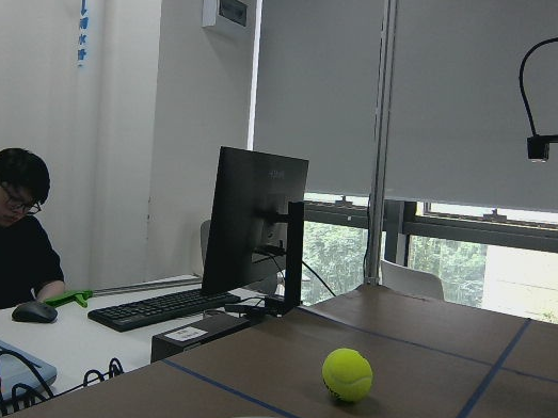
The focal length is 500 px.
Input: Planning a pinch grasp on the ball @ (346, 369): how wide is it?
1. 118 millimeters
2. 215 millimeters
3. 65 millimeters
Output: 3
